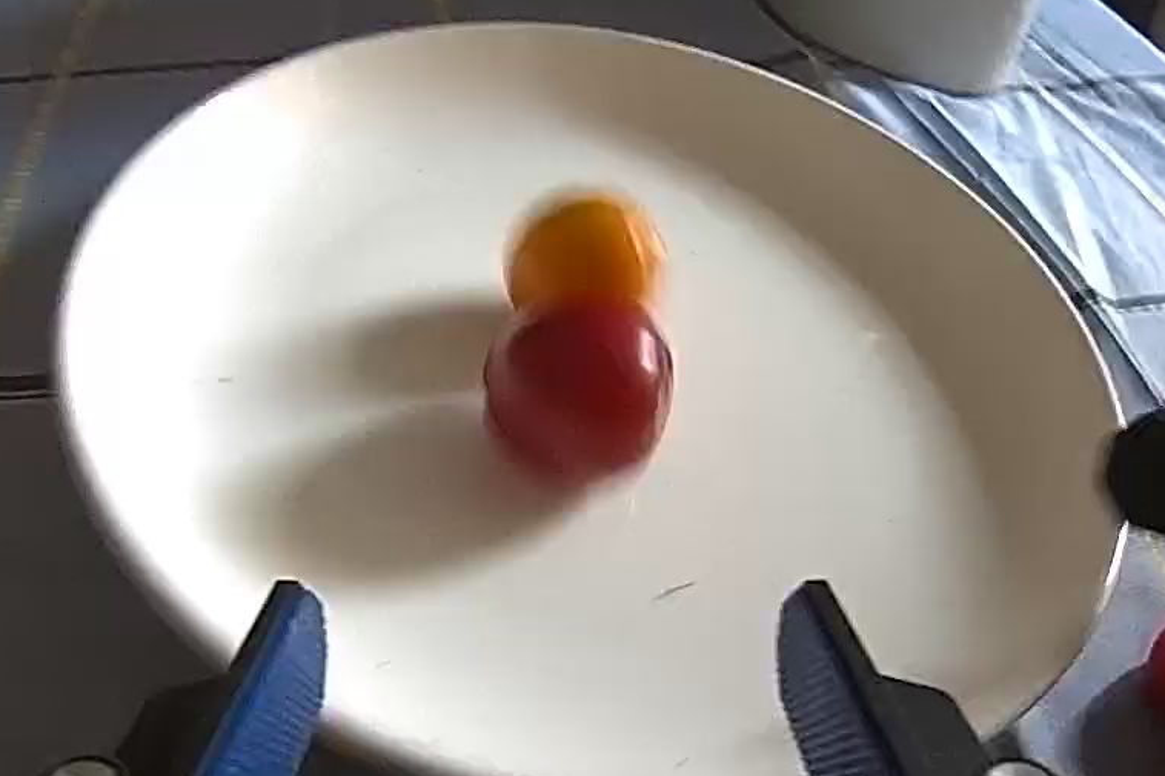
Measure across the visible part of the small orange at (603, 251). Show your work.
Real size ≈ 3.6 cm
Edge pixels: (506, 258), (660, 247)
Size in the image = √((660 - 506)² + (258 - 247)²) = 154 px
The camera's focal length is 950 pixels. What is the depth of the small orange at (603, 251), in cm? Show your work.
Depth = focal length · real size / size in the image = 950 · 3.6 / 154 = 22.2 cm
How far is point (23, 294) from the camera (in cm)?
23.4
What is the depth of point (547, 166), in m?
0.291
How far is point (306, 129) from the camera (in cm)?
26.1
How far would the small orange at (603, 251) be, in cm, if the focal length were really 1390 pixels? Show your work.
Depth = focal length · real size / size in the image = 1390 · 3.6 / 154 = 32.5 cm
